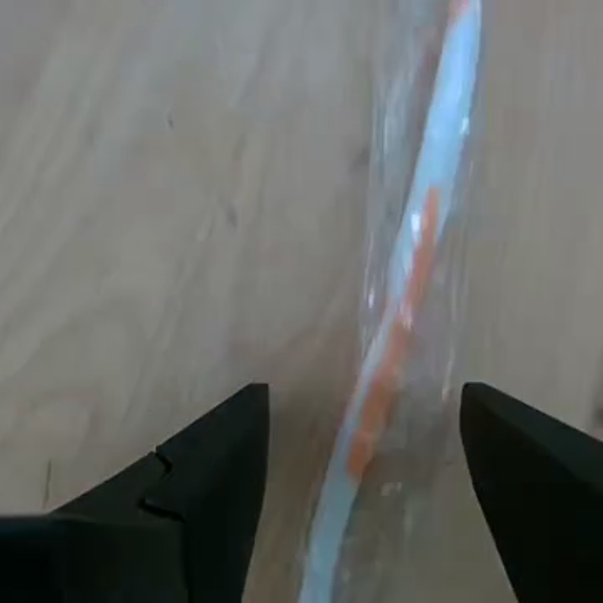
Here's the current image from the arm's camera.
- Is the plastic-wrapped toothbrush on the gripper's right or left side?
- Right.
- My camera shows the plastic-wrapped toothbrush; should I move up or down in this frame to point straight at it?
- Up.
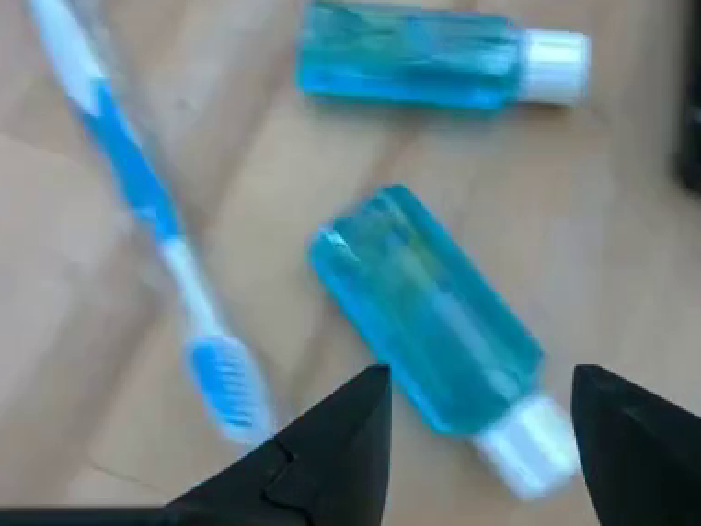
- Is the white cap at 525,442 on the gripper's right or left side?
- Right.
- My camera shows the white cap at 525,442; should I move up or down in this frame to point straight at it?
- Down.
